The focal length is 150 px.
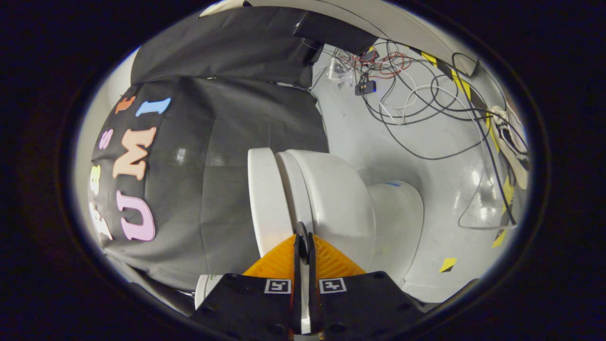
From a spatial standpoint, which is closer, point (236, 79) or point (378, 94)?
point (378, 94)

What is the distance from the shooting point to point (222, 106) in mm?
725

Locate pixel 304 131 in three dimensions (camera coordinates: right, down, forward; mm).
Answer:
(-17, -307, 892)

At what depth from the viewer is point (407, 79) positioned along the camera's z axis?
31.3cm

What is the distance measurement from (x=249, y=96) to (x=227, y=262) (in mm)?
1063

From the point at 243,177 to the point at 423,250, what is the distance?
30.54 inches

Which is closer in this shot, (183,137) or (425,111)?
(425,111)

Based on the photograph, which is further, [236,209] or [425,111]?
[236,209]

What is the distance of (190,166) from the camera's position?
1.911 ft

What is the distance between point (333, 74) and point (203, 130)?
2.588 ft

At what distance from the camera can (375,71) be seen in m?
0.432

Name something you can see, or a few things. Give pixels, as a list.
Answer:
- floor [445, 179]

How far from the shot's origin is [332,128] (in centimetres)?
81.4

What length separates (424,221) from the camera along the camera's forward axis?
319mm

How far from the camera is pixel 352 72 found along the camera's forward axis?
0.572 metres

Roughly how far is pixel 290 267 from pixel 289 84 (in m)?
1.243

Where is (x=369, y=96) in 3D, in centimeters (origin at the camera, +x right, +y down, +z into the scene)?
(24.5, -36.6, 50.5)

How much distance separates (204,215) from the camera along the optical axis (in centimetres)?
55.9
